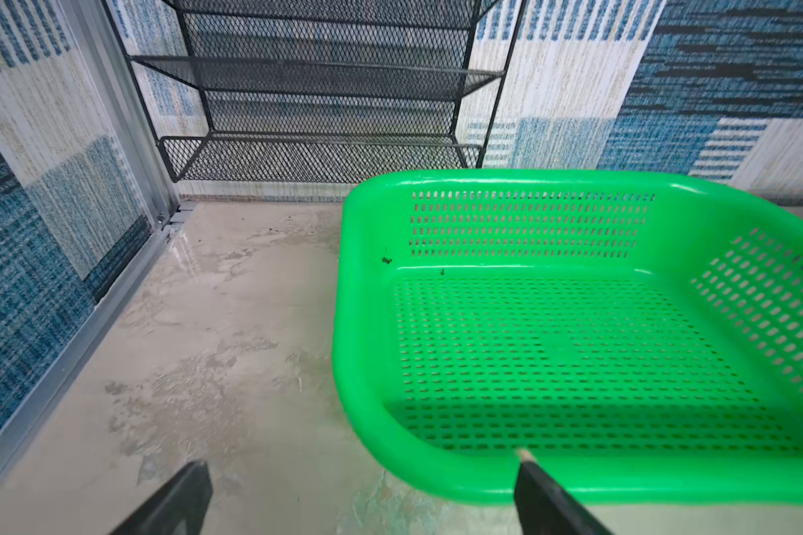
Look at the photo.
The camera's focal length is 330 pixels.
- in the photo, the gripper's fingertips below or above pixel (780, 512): above
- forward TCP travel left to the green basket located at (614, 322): 18.9 cm
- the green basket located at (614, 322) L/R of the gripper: right
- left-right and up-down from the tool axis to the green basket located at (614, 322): right by 24.1 cm, down by 10.7 cm
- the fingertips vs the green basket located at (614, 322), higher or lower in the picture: lower
